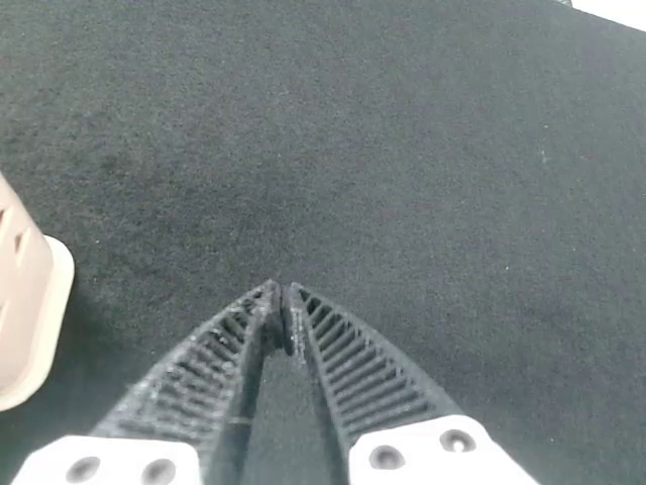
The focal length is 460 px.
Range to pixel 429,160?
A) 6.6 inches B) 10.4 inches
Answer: B
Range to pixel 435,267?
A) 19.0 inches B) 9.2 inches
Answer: B
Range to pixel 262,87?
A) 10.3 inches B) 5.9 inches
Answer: A
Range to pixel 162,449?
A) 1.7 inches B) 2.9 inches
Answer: B
